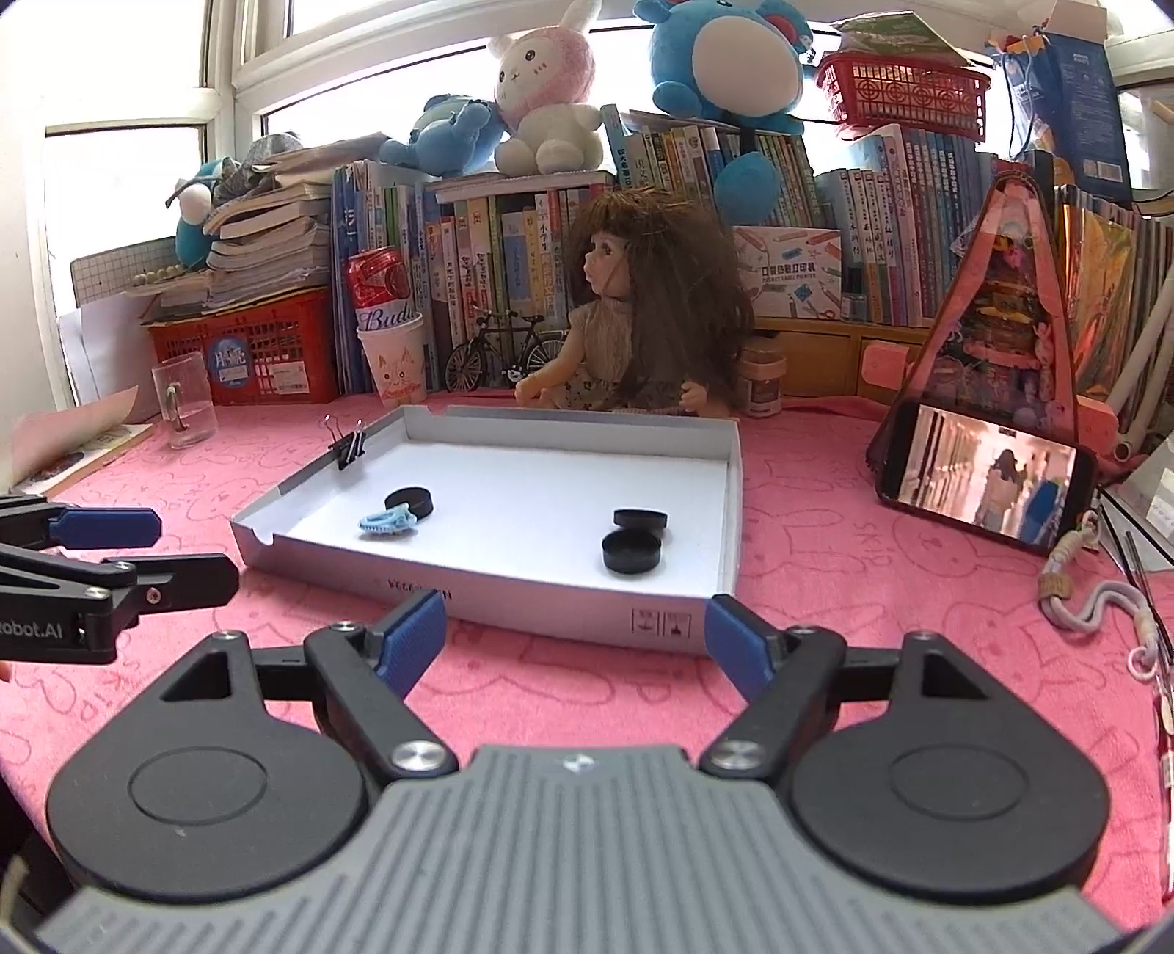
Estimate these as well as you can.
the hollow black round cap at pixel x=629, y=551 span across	3.2 centimetres
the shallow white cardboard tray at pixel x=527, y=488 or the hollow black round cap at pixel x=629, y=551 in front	the hollow black round cap
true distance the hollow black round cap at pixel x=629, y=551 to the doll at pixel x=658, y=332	22.8 centimetres
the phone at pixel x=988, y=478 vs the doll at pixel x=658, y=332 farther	the doll
